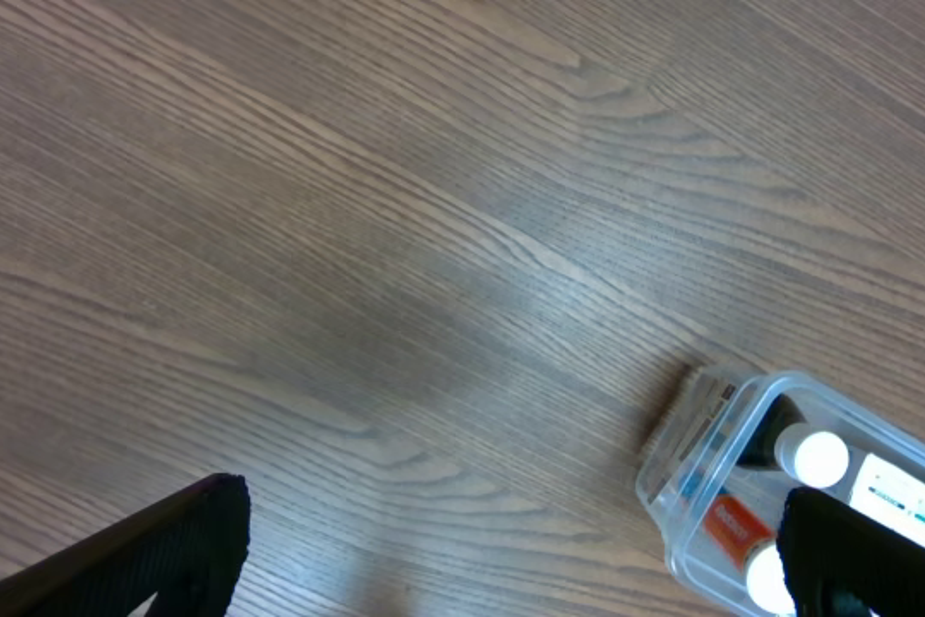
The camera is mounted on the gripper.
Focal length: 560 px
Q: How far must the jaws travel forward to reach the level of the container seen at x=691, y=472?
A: 7.0 inches
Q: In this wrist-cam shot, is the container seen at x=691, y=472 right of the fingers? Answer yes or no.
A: yes
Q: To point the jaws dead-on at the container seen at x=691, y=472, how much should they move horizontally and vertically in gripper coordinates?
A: 4.1 inches to the right, then 6.0 inches down
